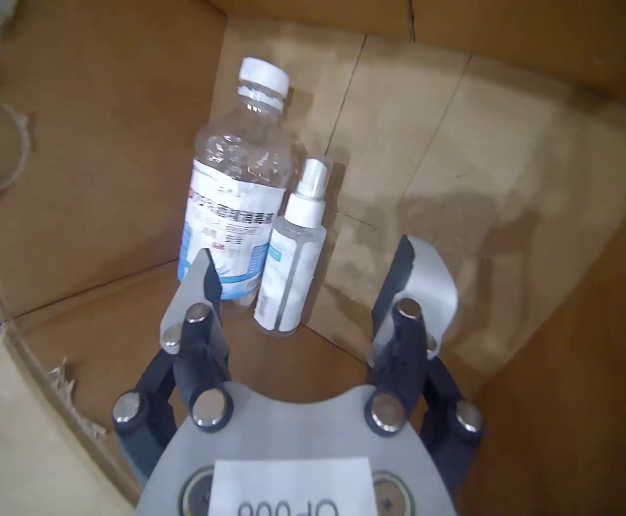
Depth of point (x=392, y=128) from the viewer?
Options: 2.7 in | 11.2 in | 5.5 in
5.5 in
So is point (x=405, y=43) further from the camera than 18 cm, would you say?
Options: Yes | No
No
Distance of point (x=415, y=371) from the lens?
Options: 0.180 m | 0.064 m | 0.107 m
0.064 m
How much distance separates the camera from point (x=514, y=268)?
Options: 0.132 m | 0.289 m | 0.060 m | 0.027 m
0.132 m
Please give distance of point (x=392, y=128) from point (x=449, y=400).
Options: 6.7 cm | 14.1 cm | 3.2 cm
14.1 cm
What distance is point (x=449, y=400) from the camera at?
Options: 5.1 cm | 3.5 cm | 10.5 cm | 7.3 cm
7.3 cm
